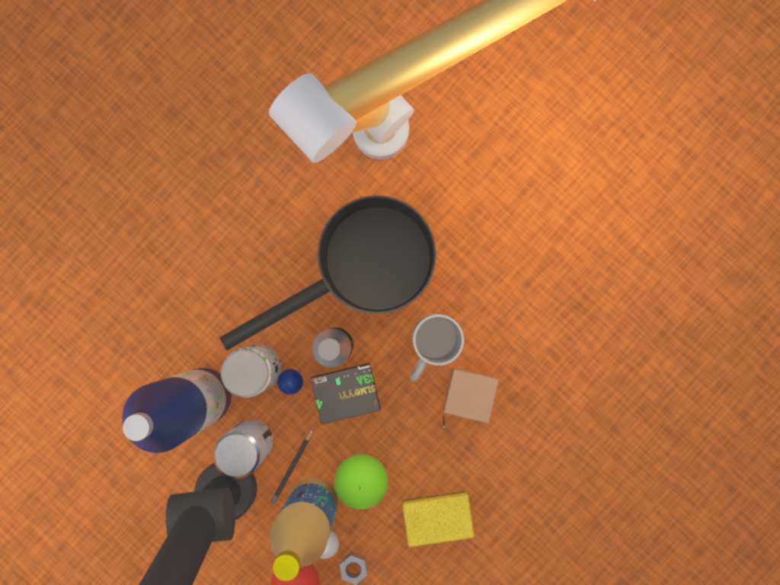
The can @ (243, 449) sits 108.1 cm from the camera.
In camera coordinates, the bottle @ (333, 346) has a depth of 107.9 cm.
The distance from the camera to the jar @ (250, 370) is 108.3 cm.
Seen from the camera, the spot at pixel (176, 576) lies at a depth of 84.4 cm.
